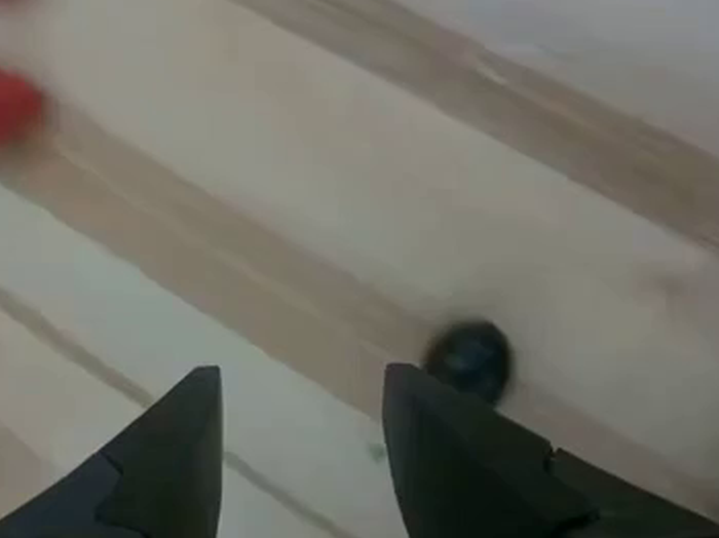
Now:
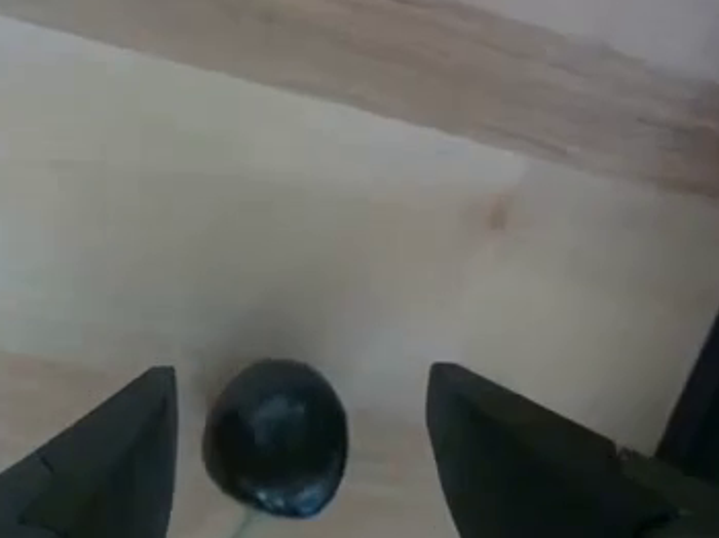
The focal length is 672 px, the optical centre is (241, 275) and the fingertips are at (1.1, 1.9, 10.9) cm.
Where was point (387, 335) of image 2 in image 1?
[563, 339]
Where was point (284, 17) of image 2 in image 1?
[561, 126]
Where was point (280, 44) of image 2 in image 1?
[552, 140]
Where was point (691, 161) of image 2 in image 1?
out of view
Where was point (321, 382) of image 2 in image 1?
[505, 344]
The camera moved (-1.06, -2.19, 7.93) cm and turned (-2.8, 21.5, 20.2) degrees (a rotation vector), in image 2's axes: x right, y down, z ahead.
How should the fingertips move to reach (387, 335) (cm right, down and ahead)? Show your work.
Match in image 1: (563, 339)
Lens distortion: small
With the camera's turn undone = (563, 339) rotated by (2.8, -21.5, -20.2) degrees = (290, 240)
Parallax in x = 290 - 387 = -97 px
Pixels from centre = 290 - 241 = 49 px
Depth = (focal length * move right - pixels from centre * move ahead) / parallax = (672 * (-1.06) - 49 * 7.93) / (-97) = (-712.32 - 388.57) / (-97) = -1100.89 / (-97) = 11.3 cm
Right of the camera = (x - centre x) * depth / focal length = (387 - 241) * 11.3 / 672 = 2.5 cm
Down from the camera = (y - centre y) * depth / focal length = (335 - 275) * 11.3 / 672 = 1.0 cm
From the fingertips = (right, down, depth) - fingertips = (2.5, 1.0, 11.3) - (1.1, 1.9, 10.9) = (1.4, -0.9, 0.4) cm
Would the fingertips close on that exact spot? maybe
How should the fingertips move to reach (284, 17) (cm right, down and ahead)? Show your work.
Match in image 1: (561, 126)
Lens distortion: small
With the camera's turn undone = (561, 126) rotated by (2.8, -21.5, -20.2) degrees = (225, 53)
Parallax in x = 225 - 284 = -59 px
Pixels from centre = 225 - 241 = -16 px
Depth = (focal length * move right - pixels from centre * move ahead) / parallax = (672 * (-1.06) - (-16) * 7.93) / (-59) = (-712.32 - (-126.88)) / (-59) = -585.44 / (-59) = 9.9 cm
Right of the camera = (x - centre x) * depth / focal length = (284 - 241) * 9.9 / 672 = 0.6 cm
Down from the camera = (y - centre y) * depth / focal length = (17 - 275) * 9.9 / 672 = -3.8 cm
From the fingertips = (right, down, depth) - fingertips = (0.6, -3.8, 9.9) - (1.1, 1.9, 10.9) = (-0.5, -5.7, -1.0) cm
Would the fingertips close on that exact spot? no
